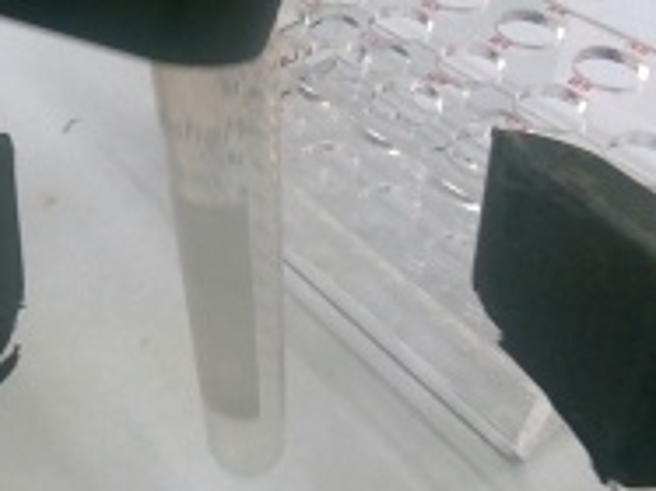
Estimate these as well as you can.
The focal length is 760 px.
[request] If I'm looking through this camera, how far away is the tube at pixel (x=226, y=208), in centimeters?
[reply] Around 11 cm
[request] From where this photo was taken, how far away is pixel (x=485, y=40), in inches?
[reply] Around 8 in
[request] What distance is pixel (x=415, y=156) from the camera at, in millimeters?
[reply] Around 180 mm
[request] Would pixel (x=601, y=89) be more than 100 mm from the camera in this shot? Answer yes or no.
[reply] Yes
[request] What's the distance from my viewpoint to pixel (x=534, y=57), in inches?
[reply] Around 8 in
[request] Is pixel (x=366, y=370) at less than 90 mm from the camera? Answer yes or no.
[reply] No
